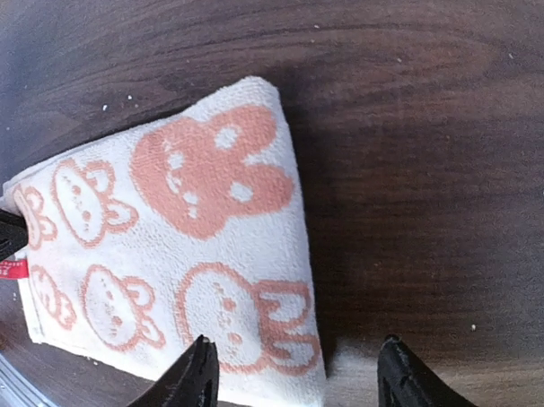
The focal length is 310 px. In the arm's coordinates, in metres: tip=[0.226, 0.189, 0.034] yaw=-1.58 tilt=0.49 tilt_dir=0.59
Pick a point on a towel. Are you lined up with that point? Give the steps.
Towel: at (166, 223)
Spot straight below the gripper: (305, 337)
Error right in the picture ≈ -0.058 m
Error up in the picture ≈ 0.041 m
Picture right, in the arm's axes = (cos(yaw), sin(yaw)) = (cos(-1.58), sin(-1.58)) = (-0.009, -1.000)
Picture up, in the arm's axes = (-sin(yaw), cos(yaw)) = (1.000, -0.009)
Move = error right × picture right + error up × picture up = -0.058 × (-0.009, -1.000) + 0.041 × (1.000, -0.009) = (0.042, 0.058) m
Target = tip + move = (0.226, 0.189) + (0.042, 0.058) = (0.268, 0.247) m
Length of the move = √(0.042² + 0.058²) = 0.072 m
Lined up (within 0.02 m)? 0.072 ≥ 0.02, so no
